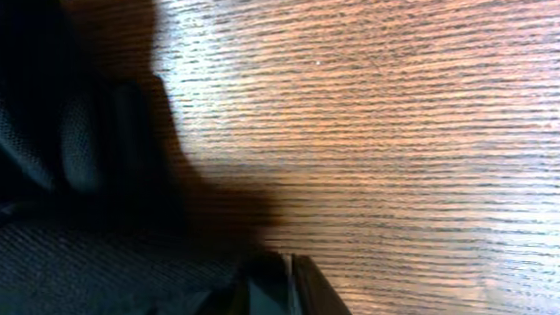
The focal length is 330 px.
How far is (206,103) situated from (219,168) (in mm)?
22

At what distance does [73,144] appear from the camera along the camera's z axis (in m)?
0.10

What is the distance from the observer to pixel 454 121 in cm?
8.6

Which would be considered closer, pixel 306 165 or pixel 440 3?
pixel 440 3

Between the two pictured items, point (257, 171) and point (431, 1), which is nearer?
point (431, 1)

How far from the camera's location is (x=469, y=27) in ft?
0.25

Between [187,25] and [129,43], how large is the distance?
22mm

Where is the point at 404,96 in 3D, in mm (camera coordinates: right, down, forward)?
(33, -16, 87)

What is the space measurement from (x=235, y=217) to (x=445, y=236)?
0.224 feet

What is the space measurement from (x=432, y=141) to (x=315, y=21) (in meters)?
0.05

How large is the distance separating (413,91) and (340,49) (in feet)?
0.07

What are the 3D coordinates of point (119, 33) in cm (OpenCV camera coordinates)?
(-5.1, -3.9, 10.1)

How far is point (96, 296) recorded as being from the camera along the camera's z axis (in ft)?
0.28

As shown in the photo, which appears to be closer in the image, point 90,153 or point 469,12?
point 469,12

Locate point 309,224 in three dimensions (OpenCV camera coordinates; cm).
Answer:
(1.0, 2.2, 10.9)

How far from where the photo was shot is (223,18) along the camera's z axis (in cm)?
9.1

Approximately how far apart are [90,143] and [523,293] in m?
0.14

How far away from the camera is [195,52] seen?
0.10 metres

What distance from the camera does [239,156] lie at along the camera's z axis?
0.349 ft

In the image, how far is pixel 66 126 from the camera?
0.325 ft

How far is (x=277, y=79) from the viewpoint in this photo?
0.09 m
